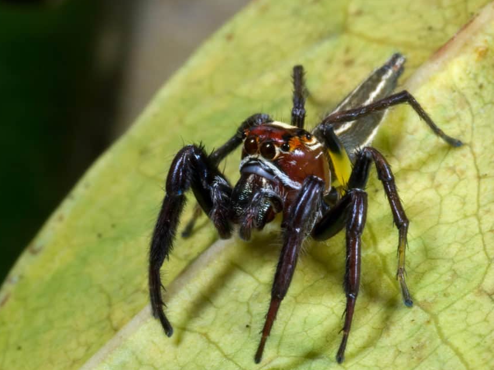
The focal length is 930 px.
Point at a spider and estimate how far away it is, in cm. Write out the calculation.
Pixel: (294, 187)
Endpoints: (148, 272), (424, 113)
Apparent span = sqrt((424 - 148)^2 + (272 - 113)^2) = 319 px
True span ≈ 1.2 cm
Distance = focal length * true span / apparent span = 930 * 1.2 / 319 = 3.5 cm
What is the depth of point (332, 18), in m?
0.04
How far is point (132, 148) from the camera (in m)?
0.04
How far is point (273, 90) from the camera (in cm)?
4.1
